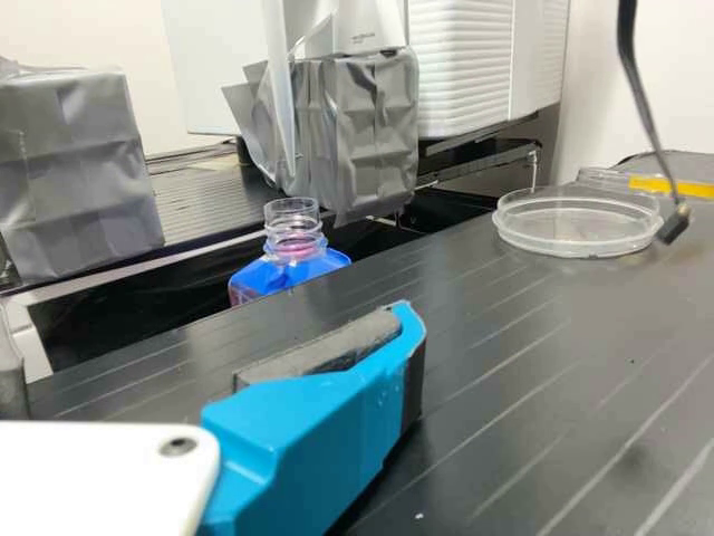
camera distance: point column 117, row 411 less than point column 442, row 453?
no
I need to know if point column 494, row 281 is closer than 500 mm to the camera.
yes
From where this photo was taken, how far away is point column 488, row 284?
The depth is 255 mm.
Has point column 589, row 267 got more than 130 mm of space between it and the camera?
yes
From where this photo was taken, how far away is point column 127, row 411?
I'd estimate 176 mm.
Could you tell me how far apart point column 589, row 267 and point column 442, row 453 really are?
Roughly 166 mm in a straight line.
Can you tell how far point column 389, row 171 is from the camera?
It's roughly 424 mm from the lens.
